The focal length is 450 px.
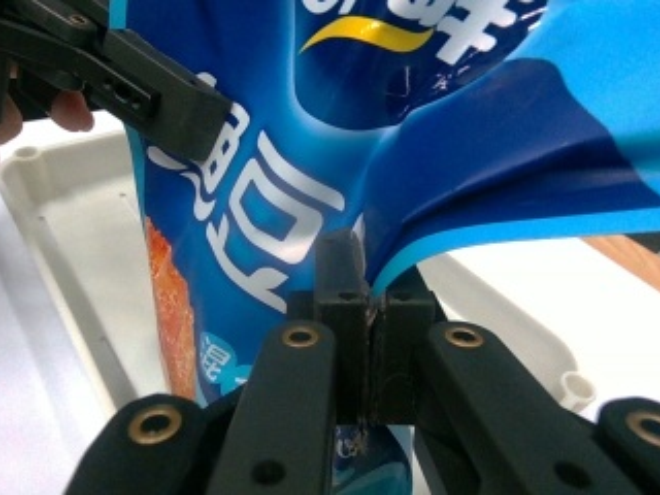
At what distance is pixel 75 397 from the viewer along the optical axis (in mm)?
211

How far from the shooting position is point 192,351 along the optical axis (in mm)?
143

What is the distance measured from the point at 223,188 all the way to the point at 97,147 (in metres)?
0.23

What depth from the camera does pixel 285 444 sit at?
0.159 feet

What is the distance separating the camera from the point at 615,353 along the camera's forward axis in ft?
0.95

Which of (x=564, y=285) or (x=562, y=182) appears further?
(x=564, y=285)

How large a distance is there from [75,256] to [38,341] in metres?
0.06

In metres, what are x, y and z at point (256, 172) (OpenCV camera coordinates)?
(-0.021, -0.022, 0.128)

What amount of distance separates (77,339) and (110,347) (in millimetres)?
33

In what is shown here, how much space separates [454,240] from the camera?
0.07 m

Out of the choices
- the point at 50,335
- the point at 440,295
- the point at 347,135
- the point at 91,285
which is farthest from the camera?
the point at 440,295

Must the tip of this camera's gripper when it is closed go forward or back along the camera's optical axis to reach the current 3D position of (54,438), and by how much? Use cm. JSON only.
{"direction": "forward", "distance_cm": 8.4}

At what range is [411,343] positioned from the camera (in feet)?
0.26

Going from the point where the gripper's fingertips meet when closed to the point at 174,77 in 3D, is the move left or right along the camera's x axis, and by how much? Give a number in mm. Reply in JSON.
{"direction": "left", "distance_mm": 47}

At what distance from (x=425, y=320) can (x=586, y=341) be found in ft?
0.88

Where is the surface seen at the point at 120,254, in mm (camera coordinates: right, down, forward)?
(-135, 5, 283)

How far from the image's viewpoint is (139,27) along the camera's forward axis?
12.8 cm

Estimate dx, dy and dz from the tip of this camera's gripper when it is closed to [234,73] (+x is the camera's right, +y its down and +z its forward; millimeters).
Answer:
(-31, -55, 11)

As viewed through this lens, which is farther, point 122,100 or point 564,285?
point 564,285

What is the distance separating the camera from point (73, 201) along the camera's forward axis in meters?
0.31

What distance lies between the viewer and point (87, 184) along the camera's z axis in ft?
1.03

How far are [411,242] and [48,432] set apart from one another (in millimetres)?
204

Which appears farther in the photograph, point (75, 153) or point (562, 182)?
point (75, 153)

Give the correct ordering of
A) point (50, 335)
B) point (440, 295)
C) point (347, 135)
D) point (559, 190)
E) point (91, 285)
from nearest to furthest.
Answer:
point (559, 190) < point (347, 135) < point (50, 335) < point (91, 285) < point (440, 295)

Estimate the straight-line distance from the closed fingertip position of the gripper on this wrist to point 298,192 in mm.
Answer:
26

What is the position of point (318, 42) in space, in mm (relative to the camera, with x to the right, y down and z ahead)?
(-3, -50, 109)

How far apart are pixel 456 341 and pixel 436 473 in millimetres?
20
